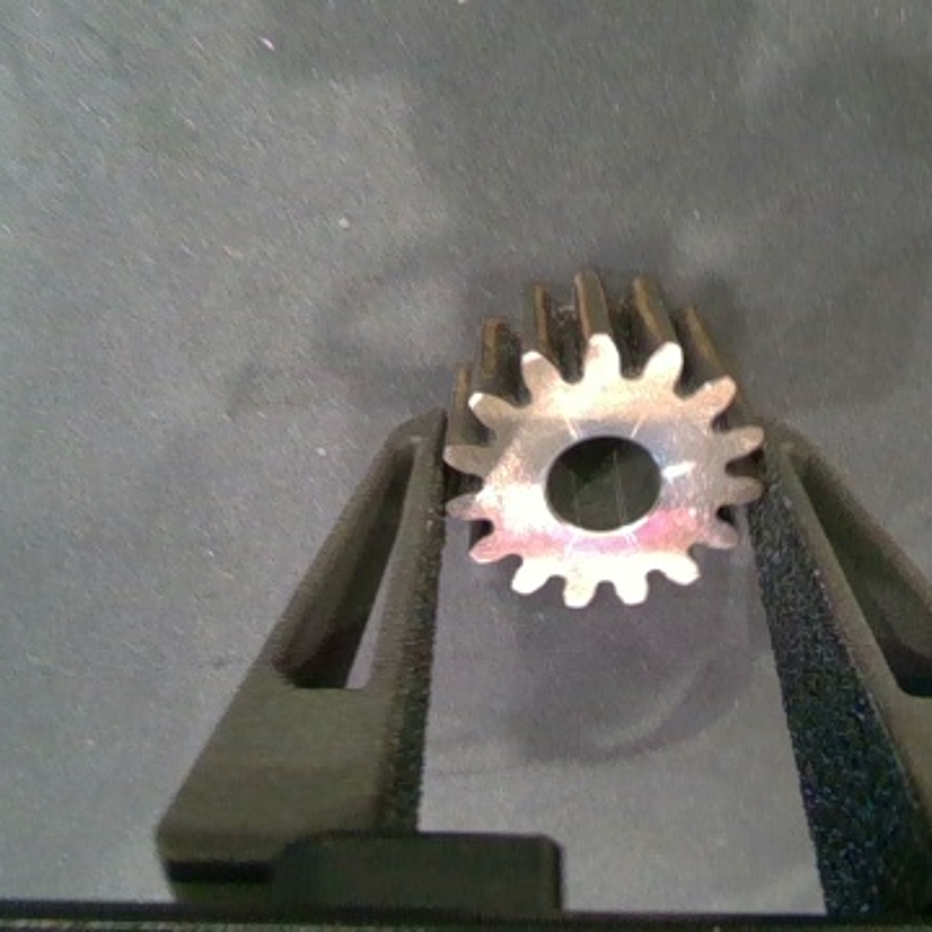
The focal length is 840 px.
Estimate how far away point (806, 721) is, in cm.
9.4
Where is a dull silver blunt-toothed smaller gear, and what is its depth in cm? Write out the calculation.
Location: (594, 438)
Opposite edges: (464, 519), (724, 375)
Span in the image = sqrt((724 - 464)**2 + (519 - 375)**2) = 297 px
Actual span ~ 4.0 cm
Distance = focal length * actual span / span in the image = 840 * 4.0 / 297 = 11.3 cm
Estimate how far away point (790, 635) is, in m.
0.10
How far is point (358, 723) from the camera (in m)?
0.07
